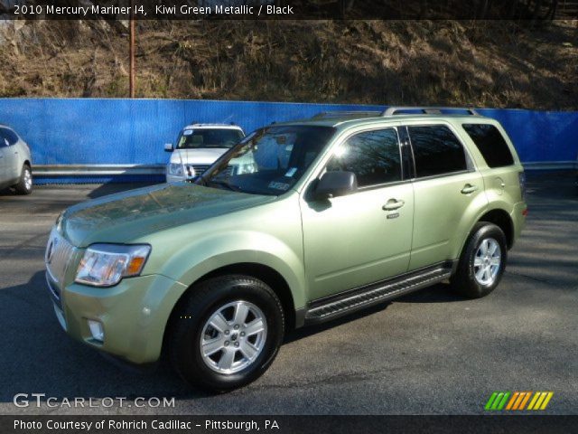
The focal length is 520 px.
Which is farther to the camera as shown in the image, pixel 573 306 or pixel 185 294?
pixel 573 306

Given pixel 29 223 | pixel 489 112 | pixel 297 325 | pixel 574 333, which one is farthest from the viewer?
pixel 489 112

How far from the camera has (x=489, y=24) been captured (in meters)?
31.3

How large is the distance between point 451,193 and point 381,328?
137cm

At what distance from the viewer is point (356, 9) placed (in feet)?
99.3

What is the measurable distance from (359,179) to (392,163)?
0.44 meters

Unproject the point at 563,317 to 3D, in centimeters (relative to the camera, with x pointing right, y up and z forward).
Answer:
(256, -94, 486)

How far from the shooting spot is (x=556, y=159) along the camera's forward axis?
60.4ft

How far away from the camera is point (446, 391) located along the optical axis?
350 cm

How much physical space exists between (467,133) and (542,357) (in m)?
2.25

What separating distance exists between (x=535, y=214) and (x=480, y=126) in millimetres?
5800

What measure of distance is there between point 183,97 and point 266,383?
20.4 meters

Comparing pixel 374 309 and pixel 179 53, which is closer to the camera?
pixel 374 309

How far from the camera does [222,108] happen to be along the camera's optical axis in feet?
51.4

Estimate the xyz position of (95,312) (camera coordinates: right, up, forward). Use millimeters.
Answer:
(-1159, -570, 3109)

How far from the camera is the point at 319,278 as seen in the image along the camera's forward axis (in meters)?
3.81

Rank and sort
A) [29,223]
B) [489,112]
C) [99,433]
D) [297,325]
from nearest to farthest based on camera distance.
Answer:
[99,433] → [297,325] → [29,223] → [489,112]

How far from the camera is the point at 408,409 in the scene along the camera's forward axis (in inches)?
129

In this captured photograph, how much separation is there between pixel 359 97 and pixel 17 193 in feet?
51.2

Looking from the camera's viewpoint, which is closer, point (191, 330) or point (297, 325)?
point (191, 330)

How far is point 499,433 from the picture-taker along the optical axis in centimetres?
305

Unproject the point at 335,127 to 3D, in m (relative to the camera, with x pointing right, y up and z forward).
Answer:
(0.38, 0.72, 4.23)

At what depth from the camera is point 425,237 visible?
4.53m
